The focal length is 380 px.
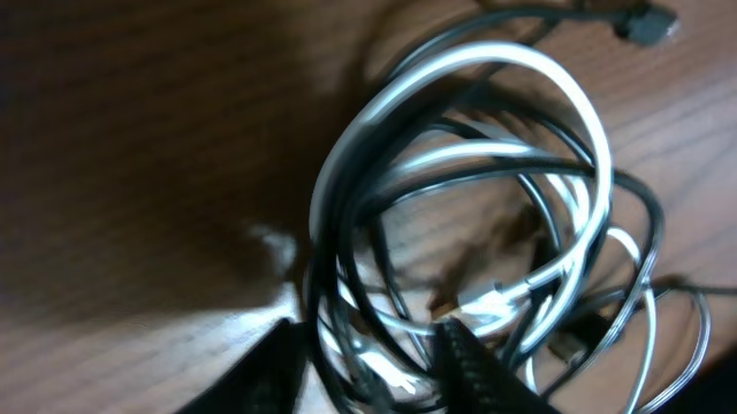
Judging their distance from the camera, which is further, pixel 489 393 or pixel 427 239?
pixel 427 239

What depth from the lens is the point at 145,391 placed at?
0.100 m

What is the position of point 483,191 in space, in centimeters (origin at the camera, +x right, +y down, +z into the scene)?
(3.5, -0.5, 11.8)

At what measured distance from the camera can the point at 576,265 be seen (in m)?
0.117

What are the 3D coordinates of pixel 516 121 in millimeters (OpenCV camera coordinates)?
(44, -26, 112)

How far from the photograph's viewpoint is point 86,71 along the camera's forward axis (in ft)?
0.225

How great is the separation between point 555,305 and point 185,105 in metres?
0.119

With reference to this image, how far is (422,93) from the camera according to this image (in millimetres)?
93

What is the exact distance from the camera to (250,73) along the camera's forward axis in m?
0.079

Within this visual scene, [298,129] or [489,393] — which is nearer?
[489,393]

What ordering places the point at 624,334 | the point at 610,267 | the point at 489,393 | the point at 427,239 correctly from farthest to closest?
the point at 624,334
the point at 610,267
the point at 427,239
the point at 489,393

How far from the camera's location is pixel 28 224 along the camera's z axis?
0.075 meters

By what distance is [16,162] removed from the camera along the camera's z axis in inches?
2.75

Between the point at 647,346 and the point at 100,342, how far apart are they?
0.262 metres

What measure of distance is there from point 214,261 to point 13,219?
3.9cm

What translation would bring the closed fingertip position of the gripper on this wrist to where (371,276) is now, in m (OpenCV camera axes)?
(0.001, -0.013, 0.016)

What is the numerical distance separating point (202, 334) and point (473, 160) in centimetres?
8.8

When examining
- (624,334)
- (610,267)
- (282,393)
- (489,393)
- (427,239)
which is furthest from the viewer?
(624,334)

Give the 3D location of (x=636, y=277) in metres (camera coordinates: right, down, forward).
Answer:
(0.122, 0.032, 0.171)

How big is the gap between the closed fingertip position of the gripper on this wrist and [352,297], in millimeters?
11

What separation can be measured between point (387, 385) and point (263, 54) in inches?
3.96

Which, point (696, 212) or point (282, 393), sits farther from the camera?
point (696, 212)

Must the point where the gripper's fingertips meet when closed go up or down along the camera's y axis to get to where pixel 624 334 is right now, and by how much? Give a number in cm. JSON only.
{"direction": "down", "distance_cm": 3.4}

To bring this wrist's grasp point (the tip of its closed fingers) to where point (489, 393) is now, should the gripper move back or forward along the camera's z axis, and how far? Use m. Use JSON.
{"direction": "back", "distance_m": 0.035}

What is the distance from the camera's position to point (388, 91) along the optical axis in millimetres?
89

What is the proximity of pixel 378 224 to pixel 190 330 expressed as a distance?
0.057 meters

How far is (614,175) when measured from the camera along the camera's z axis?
138 mm
